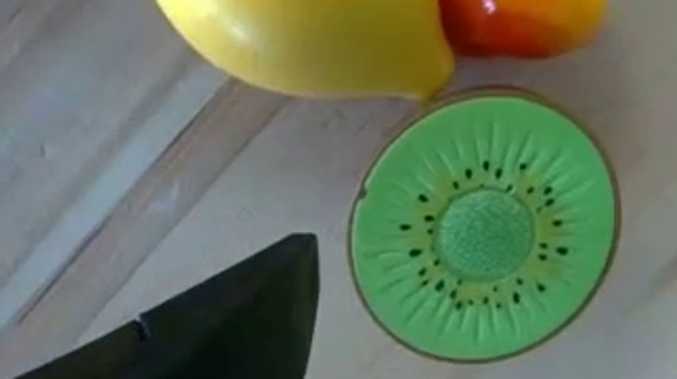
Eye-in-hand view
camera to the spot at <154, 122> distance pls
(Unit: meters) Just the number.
0.147
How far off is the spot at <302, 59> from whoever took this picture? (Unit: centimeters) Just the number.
10.7
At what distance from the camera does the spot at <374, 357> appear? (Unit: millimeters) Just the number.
165
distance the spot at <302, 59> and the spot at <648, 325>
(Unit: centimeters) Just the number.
11.3
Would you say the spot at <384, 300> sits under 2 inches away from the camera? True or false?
False.
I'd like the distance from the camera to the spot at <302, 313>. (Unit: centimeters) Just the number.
10.3
